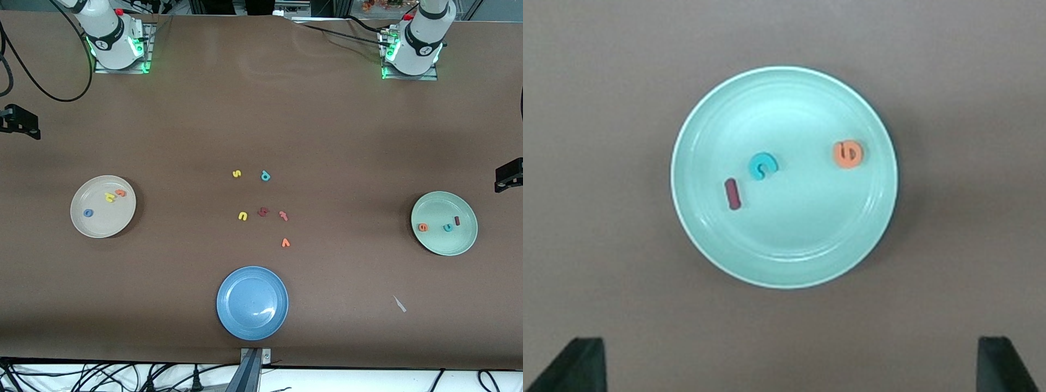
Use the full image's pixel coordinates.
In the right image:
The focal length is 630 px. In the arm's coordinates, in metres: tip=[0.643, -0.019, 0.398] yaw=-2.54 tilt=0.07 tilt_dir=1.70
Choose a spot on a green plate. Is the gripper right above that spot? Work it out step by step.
Green plate: at (796, 245)
Where the gripper would land: (836, 114)
Gap right in the image ≈ -0.038 m
Gap up in the image ≈ -0.119 m
Image right, in the arm's axes = (cos(yaw), sin(yaw)) = (cos(-2.54), sin(-2.54)) = (-0.824, -0.566)
Image up, in the arm's axes = (-sin(yaw), cos(yaw)) = (0.566, -0.824)
Move = gap right × image right + gap up × image up = -0.038 × (-0.824, -0.566) + (-0.119) × (0.566, -0.824) = (-0.036, 0.120) m
Goal = tip + move = (0.643, -0.019) + (-0.036, 0.120) = (0.607, 0.101) m
Length of the move = √((-0.036)² + 0.120²) = 0.125 m
Lined up (within 0.02 m)? 0.125 ≥ 0.02, so no
